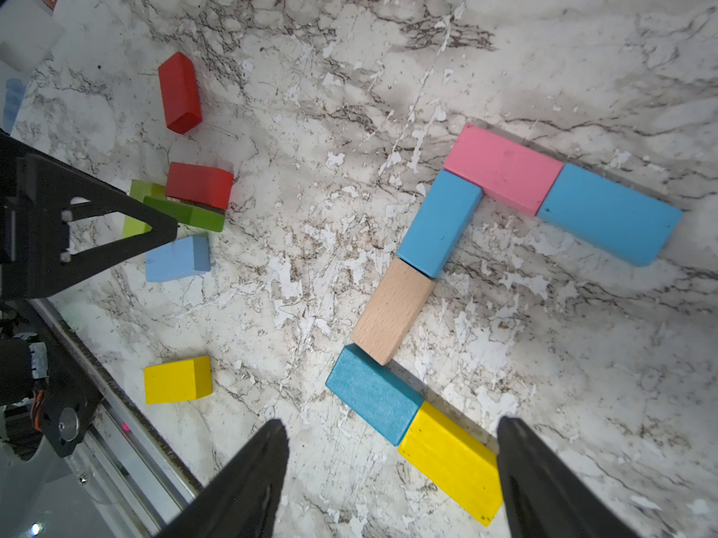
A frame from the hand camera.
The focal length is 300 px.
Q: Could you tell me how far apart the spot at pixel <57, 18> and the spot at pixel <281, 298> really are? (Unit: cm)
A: about 47.2 cm
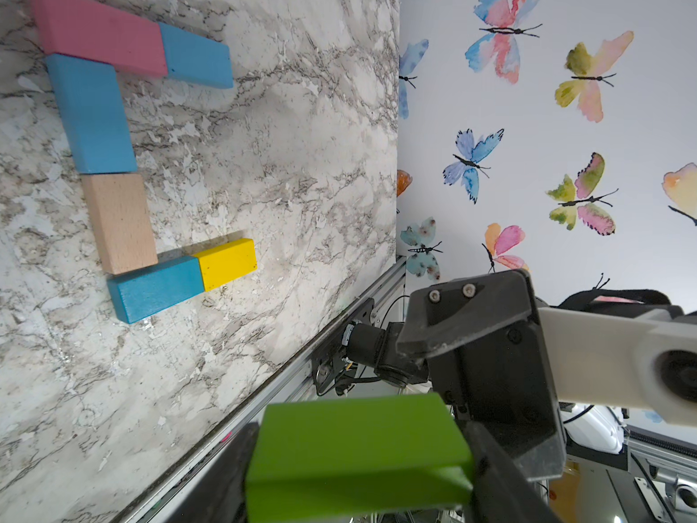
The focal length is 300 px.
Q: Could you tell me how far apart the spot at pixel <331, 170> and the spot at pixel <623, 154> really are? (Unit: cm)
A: about 52.5 cm
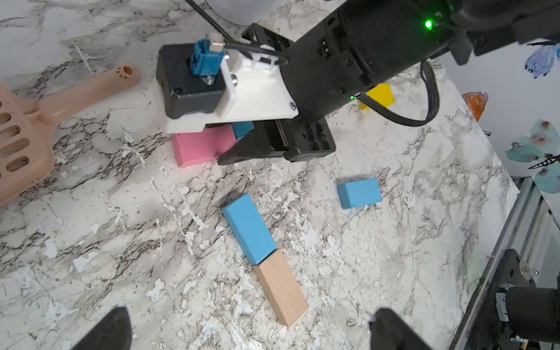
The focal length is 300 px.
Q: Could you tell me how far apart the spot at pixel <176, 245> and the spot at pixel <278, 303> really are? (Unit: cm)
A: about 10.6 cm
